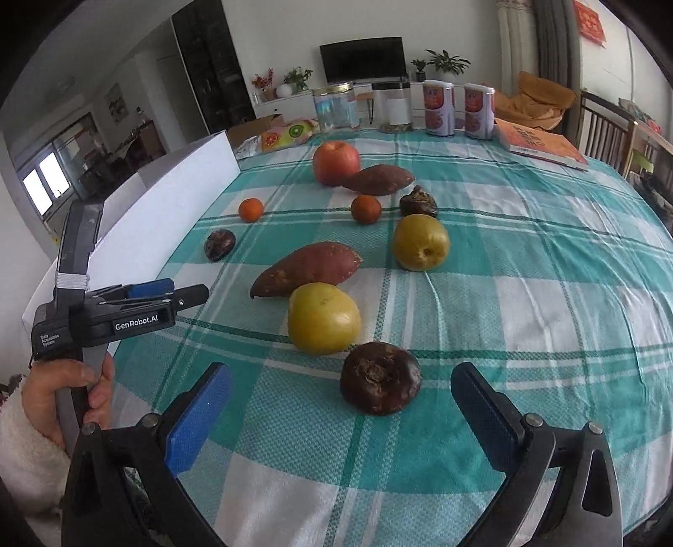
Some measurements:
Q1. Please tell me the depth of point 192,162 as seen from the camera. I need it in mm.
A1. The camera is 329 mm from point 192,162.

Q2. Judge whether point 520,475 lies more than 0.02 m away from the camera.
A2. yes

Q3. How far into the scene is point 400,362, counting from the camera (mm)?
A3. 145 mm from the camera.

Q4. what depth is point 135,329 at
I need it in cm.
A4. 13.4 cm, roughly.

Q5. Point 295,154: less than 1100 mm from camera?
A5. yes

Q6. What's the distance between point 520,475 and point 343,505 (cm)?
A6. Roughly 11.7 cm.

